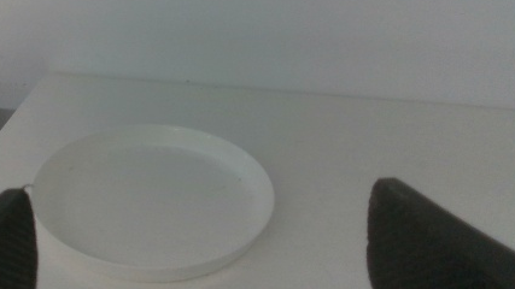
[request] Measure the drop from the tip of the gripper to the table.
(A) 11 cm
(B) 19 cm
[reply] B
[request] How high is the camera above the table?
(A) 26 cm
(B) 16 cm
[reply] A
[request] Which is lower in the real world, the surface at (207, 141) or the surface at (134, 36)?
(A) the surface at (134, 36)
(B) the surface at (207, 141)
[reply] B
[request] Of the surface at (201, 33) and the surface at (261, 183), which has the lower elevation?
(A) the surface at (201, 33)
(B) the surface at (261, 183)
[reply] B
